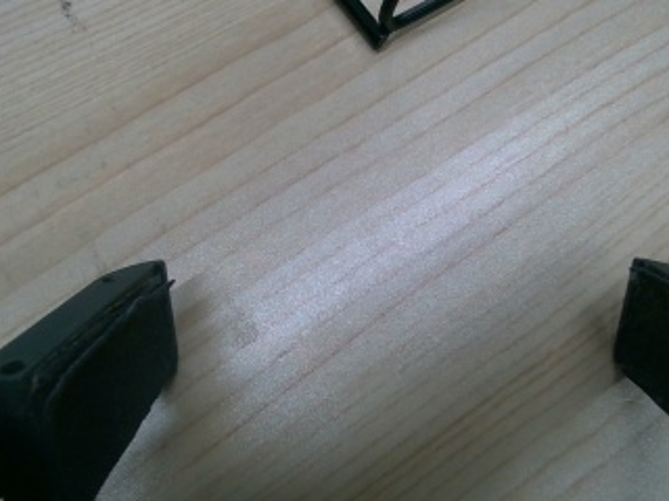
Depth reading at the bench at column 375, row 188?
4.1 inches

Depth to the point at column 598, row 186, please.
4.1 inches

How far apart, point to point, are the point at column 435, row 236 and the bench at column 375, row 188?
0.7 inches

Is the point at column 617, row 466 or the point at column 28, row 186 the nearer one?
the point at column 617, row 466

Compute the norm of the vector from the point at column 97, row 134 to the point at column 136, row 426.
2.9 inches

